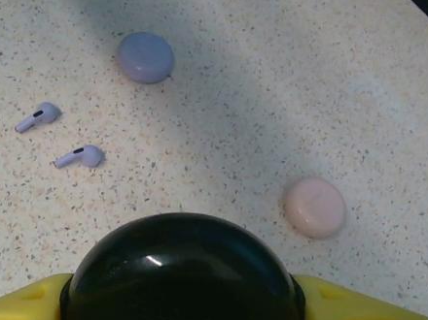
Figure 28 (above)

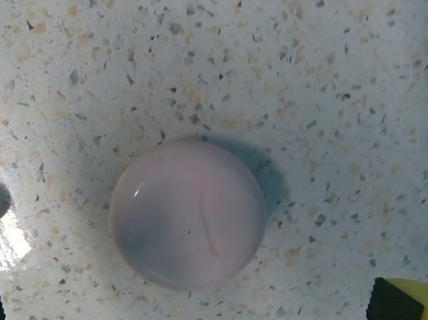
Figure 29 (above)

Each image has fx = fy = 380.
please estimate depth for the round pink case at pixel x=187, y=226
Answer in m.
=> It's 0.119 m away.
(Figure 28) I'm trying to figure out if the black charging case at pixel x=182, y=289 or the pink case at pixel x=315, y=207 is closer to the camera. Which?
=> The closer one is the black charging case.
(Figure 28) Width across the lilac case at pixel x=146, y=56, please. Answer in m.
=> Somewhere near 0.048 m.
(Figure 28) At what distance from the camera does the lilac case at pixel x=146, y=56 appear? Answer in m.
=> The camera is 0.322 m from the lilac case at pixel x=146, y=56.
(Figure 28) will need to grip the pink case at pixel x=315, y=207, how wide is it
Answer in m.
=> Somewhere near 0.048 m.
